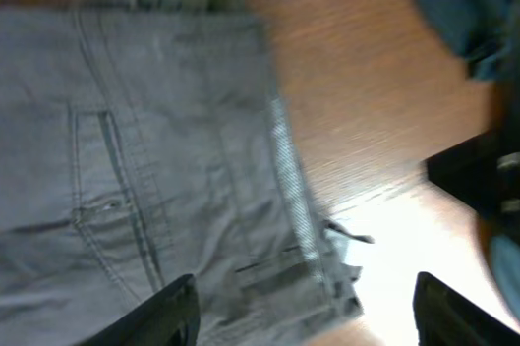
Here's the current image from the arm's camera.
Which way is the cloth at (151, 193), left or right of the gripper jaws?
That's left.
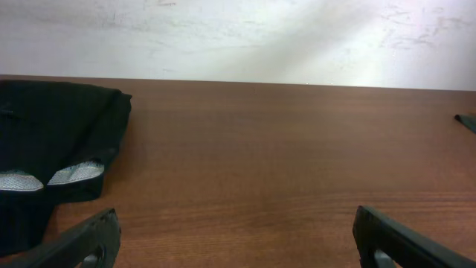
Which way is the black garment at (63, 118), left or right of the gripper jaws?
That's left.
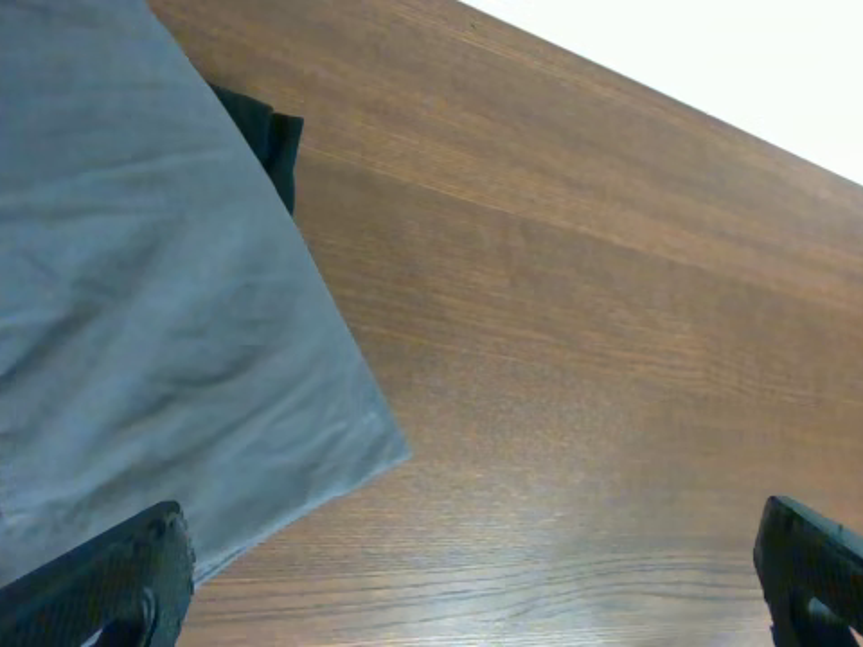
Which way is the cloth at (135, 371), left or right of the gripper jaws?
That's left.
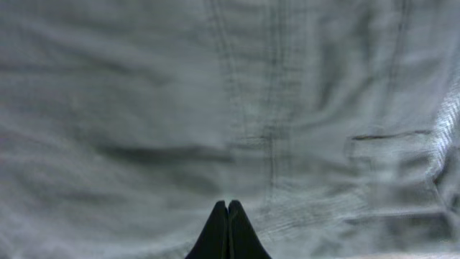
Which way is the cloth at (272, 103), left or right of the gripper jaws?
That's right.
